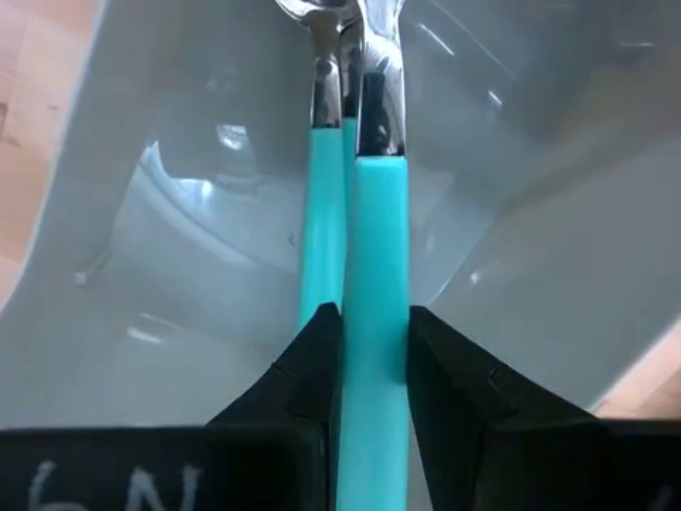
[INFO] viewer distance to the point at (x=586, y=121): 154 mm
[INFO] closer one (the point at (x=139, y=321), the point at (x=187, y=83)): the point at (x=187, y=83)
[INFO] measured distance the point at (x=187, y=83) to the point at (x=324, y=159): 51 mm
